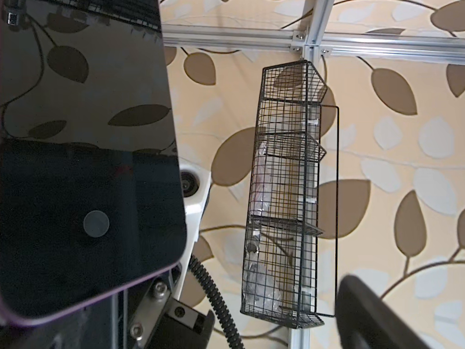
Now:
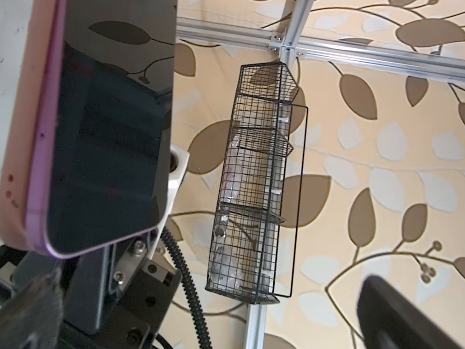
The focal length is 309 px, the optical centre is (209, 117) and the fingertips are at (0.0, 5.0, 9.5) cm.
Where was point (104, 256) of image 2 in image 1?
[112, 311]
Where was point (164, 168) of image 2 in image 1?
[177, 197]
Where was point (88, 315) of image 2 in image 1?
out of view
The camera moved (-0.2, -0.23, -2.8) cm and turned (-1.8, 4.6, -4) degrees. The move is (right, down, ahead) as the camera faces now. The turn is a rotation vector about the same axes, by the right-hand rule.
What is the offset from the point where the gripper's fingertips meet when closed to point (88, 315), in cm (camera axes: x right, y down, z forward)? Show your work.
In image 1: out of view, so can't triangulate
Depth by eye ≈ 15.5 cm
Right of the camera ≈ -6.1 cm
Down from the camera ≈ 9.3 cm
From the fingertips = (right, down, depth) − fingertips = (-6.1, 9.3, 15.5) − (0.0, 5.0, 9.5) = (-6.1, 4.3, 6.0) cm
If I closed now, would that point be between the fingertips? no
